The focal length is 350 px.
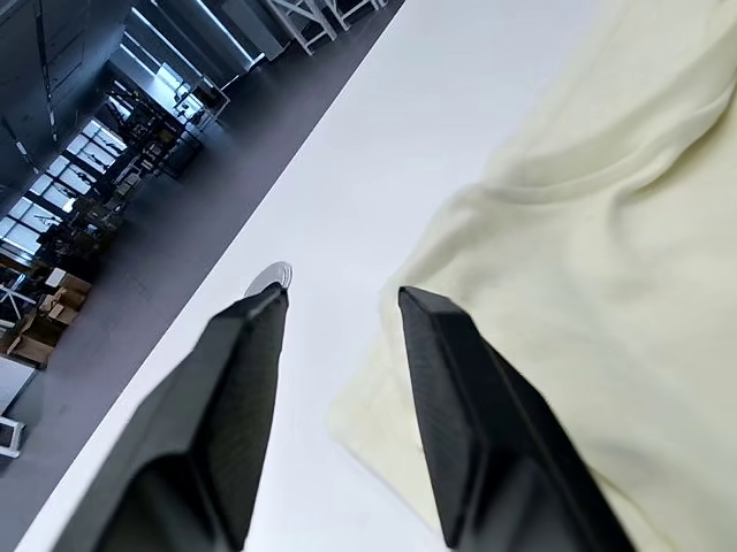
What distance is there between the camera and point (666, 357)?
4.30 inches

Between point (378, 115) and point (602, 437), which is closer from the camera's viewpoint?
point (602, 437)

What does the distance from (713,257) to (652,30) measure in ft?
0.495

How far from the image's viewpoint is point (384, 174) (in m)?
0.290

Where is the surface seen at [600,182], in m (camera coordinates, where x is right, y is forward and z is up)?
(0.105, 0.157, 0.049)

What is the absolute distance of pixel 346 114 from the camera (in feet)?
1.333

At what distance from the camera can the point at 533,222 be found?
171 mm

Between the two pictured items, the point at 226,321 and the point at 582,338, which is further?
the point at 582,338

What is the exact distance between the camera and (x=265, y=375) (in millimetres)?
78

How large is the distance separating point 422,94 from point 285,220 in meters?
0.177

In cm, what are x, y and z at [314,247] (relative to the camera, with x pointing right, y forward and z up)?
(-4.5, 29.7, 3.7)

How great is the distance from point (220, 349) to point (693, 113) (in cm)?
20.3

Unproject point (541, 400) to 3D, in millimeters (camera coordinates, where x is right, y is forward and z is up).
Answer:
(30, 60, -19)

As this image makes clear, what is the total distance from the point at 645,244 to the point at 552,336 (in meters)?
0.049

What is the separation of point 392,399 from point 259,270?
0.713ft

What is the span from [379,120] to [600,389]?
312 mm

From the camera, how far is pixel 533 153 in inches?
7.45

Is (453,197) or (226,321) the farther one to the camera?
(453,197)

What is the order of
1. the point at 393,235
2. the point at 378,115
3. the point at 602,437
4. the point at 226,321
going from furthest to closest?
the point at 378,115, the point at 393,235, the point at 602,437, the point at 226,321

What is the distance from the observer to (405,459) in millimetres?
150

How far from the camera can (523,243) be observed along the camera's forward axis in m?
0.169

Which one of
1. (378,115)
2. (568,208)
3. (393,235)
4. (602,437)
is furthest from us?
(378,115)

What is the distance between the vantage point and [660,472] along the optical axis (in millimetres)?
97
